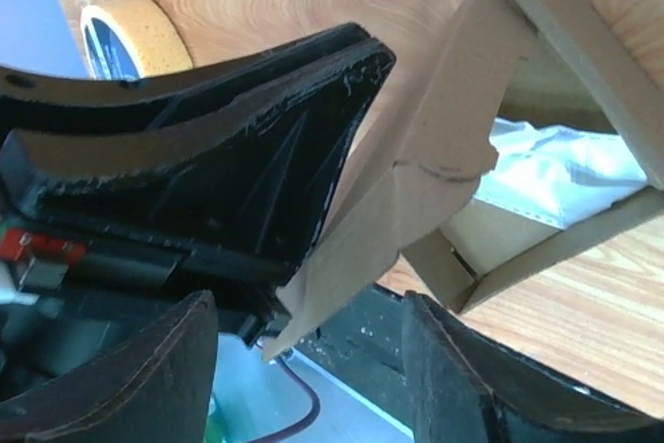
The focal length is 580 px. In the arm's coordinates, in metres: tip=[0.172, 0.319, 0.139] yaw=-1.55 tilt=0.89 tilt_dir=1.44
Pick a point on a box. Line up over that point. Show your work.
Box: at (411, 158)
Spot straight below the gripper: (556, 137)
Gap right in the picture: about 0.006 m (measured in the arm's xy plane; from this camera angle, the point appears left of the landing spot)
Gap up in the picture: about 0.033 m (measured in the arm's xy plane; from this camera angle, the point appears below the landing spot)
Picture right, in the arm's axes = (cos(yaw), sin(yaw)) = (cos(-1.55), sin(-1.55)) = (0.021, -1.000)
Picture up, in the arm's axes = (-sin(yaw), cos(yaw)) = (1.000, 0.021)
Move = gap right * picture right + gap up * picture up = 0.006 * (0.021, -1.000) + 0.033 * (1.000, 0.021) = (0.033, -0.005) m
Target = tip + move = (0.172, 0.319) + (0.033, -0.005) = (0.205, 0.314) m
Distance to move = sqrt(0.033^2 + (-0.005)^2) = 0.033 m
Lined up before the move (within 0.02 m)? 0.033 >= 0.02, so no
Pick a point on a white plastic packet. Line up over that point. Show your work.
White plastic packet: at (568, 171)
Spot straight below the gripper: (556, 137)
Gap right in the picture: about 0.008 m
Gap up in the picture: about -0.011 m
Picture right, in the arm's axes = (cos(yaw), sin(yaw)) = (cos(-1.55), sin(-1.55)) = (0.021, -1.000)
Picture up, in the arm's axes = (-sin(yaw), cos(yaw)) = (1.000, 0.021)
Move = gap right * picture right + gap up * picture up = 0.008 * (0.021, -1.000) + (-0.011) * (1.000, 0.021) = (-0.011, -0.008) m
Target = tip + move = (0.172, 0.319) + (-0.011, -0.008) = (0.161, 0.311) m
Distance to move = sqrt((-0.011)^2 + (-0.008)^2) = 0.014 m
Lined up before the move (within 0.02 m)? 0.014 < 0.02, so yes
